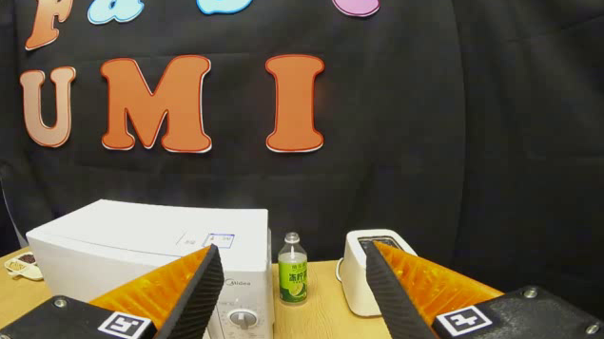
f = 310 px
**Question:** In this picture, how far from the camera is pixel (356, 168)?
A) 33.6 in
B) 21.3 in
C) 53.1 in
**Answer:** A

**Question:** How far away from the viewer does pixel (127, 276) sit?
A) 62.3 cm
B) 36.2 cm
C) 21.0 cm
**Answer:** B

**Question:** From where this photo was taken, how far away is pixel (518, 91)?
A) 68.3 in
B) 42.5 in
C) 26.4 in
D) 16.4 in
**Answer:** C

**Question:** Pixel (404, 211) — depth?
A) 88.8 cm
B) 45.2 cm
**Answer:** A

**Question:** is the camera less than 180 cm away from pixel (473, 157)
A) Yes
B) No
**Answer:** A

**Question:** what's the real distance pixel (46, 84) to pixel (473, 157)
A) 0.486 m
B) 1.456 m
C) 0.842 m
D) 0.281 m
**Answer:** B

